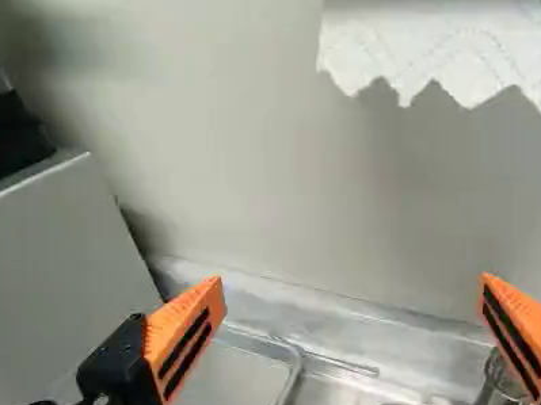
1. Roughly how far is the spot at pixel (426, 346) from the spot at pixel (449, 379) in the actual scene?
roughly 0.066 metres
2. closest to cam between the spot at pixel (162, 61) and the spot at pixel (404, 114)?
the spot at pixel (404, 114)
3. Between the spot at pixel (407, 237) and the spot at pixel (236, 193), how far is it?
roughly 0.230 metres
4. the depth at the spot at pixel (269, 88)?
roughly 0.352 metres
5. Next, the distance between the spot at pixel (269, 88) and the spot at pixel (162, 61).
roughly 0.131 metres
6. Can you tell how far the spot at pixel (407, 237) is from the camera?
roughly 0.362 metres
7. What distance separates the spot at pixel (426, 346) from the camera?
roughly 0.405 metres
